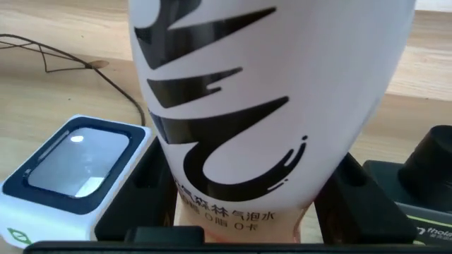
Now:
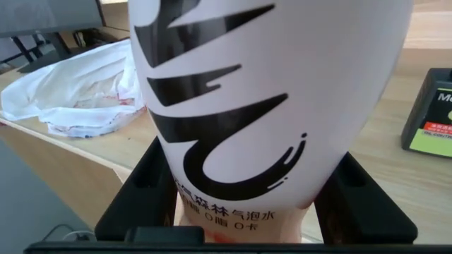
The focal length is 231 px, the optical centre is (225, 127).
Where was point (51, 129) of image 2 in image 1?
out of view
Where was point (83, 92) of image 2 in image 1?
out of view
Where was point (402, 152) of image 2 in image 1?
out of view
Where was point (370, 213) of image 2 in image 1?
on the gripper
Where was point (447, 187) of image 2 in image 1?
out of view
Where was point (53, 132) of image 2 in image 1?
out of view
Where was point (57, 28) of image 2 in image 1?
out of view
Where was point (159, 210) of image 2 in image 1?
on the gripper
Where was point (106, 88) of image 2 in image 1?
out of view
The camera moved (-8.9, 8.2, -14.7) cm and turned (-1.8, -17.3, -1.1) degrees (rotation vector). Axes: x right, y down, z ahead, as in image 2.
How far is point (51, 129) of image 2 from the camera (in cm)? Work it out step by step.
In image 1: out of view, so can't triangulate
Depth ~ 39.7 cm
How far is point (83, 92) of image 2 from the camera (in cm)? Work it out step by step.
In image 1: out of view, so can't triangulate
Depth ~ 50.2 cm
